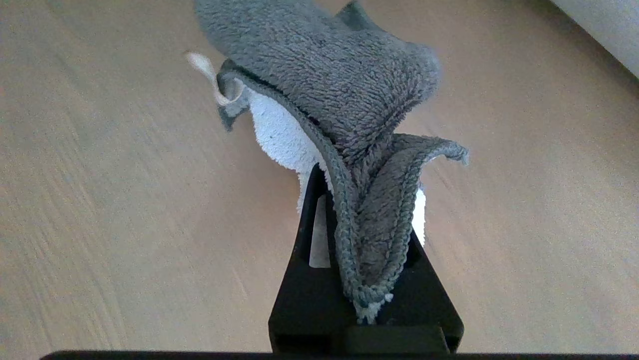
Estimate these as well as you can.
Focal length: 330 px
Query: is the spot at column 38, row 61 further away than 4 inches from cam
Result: Yes
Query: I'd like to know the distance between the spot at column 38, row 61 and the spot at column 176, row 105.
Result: 3.4 inches
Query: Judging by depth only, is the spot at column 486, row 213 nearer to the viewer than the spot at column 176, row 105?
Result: No
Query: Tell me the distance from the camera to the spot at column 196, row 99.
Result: 9.0 inches
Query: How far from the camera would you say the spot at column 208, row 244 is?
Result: 9.4 inches
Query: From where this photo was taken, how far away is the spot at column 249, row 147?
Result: 9.5 inches
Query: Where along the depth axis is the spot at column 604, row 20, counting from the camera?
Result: 11.3 inches
